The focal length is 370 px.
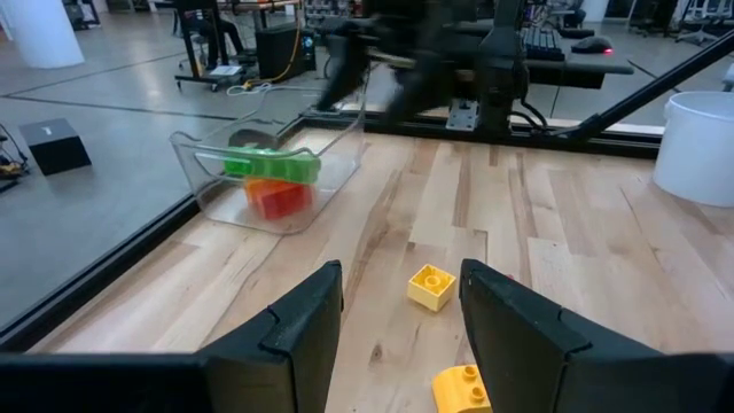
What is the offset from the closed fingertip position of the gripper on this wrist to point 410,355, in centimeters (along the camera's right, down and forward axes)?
(2.1, 9.5, 18.3)

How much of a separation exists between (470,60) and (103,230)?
7.439 feet

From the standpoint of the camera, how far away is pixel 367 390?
0.267 meters

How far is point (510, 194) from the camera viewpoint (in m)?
0.510

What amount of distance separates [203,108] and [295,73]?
138.2 centimetres

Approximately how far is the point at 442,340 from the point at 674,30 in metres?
6.560

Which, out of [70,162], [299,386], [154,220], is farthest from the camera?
[70,162]

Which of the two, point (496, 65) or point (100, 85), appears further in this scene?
point (100, 85)

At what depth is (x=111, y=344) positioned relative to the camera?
30.4cm

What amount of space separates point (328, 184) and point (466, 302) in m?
0.394

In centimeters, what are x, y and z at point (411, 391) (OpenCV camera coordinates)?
(2.9, 13.0, 26.6)

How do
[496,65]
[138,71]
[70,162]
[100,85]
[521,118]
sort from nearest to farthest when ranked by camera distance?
[496,65]
[521,118]
[70,162]
[100,85]
[138,71]

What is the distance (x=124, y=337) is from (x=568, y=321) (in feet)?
1.161

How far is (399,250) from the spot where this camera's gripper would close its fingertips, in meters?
0.299

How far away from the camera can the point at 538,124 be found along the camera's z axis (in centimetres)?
66.7

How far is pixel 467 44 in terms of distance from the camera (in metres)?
0.302

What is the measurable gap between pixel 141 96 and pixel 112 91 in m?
0.528

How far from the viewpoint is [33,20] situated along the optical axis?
4.195 metres

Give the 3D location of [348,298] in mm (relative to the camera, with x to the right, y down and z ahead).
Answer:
(-21, 82, 346)

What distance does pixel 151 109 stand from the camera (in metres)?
3.630

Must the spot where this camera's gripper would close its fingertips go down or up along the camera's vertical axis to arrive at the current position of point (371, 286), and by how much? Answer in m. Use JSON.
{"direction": "down", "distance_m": 0.054}

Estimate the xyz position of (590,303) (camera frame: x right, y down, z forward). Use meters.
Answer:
(0.201, 0.085, 0.338)

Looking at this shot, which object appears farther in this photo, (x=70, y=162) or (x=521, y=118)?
(x=70, y=162)

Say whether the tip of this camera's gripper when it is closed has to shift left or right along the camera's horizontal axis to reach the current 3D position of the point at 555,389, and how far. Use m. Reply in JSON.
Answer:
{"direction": "right", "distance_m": 0.020}

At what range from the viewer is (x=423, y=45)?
0.315 m

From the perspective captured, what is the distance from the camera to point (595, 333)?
6.3 centimetres

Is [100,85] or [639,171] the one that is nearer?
[639,171]
